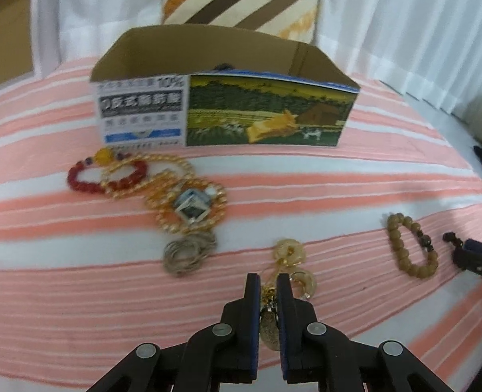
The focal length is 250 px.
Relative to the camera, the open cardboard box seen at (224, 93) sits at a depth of 0.21 metres.
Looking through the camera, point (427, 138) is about 0.43 metres away.
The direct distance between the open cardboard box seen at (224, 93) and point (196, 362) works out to 0.20 metres.
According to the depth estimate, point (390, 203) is 0.24 metres from the camera.
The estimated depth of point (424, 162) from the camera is 0.33 metres.
